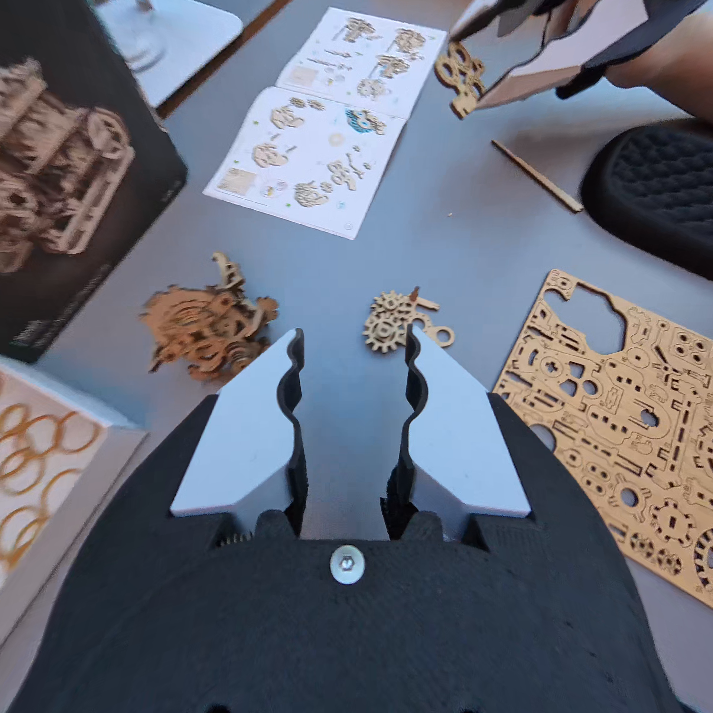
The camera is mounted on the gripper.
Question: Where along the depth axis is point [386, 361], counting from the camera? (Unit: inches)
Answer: 8.4 inches.

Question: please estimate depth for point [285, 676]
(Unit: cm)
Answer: 3.9 centimeters.

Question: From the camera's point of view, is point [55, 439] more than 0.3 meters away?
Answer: No.

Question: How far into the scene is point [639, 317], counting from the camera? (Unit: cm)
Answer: 22.0 centimeters.

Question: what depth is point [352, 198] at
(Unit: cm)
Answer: 26.0 centimeters.

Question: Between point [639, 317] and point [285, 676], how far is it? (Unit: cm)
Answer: 29.2 centimeters.

